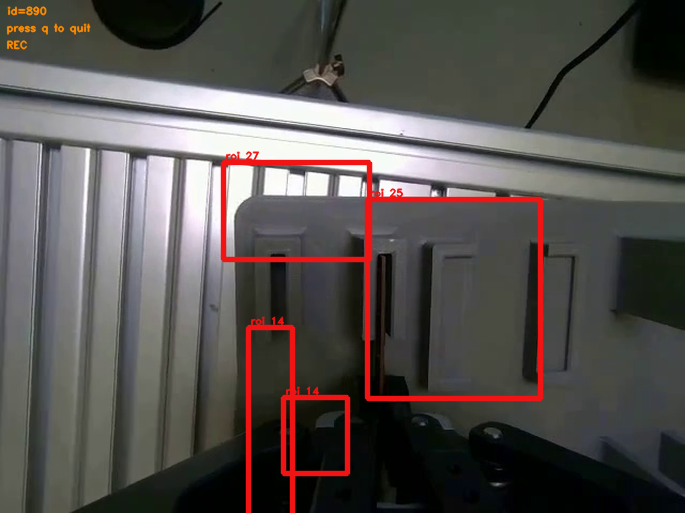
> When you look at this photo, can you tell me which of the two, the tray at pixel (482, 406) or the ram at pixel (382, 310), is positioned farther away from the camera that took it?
the tray
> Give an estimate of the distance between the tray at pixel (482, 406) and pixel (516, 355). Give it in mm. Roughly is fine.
approx. 27mm
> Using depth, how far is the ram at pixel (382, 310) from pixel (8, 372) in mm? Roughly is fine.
approx. 191mm
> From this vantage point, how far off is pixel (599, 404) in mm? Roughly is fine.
approx. 196mm
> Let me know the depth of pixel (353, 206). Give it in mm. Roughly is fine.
approx. 167mm
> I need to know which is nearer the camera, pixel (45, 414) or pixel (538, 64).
pixel (45, 414)
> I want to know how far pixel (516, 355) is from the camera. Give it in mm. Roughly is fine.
approx. 185mm
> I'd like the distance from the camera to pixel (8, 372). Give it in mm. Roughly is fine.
approx. 207mm
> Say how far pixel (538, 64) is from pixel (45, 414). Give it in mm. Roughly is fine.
approx. 1258mm
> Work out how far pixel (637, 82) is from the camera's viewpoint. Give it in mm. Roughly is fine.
approx. 1167mm
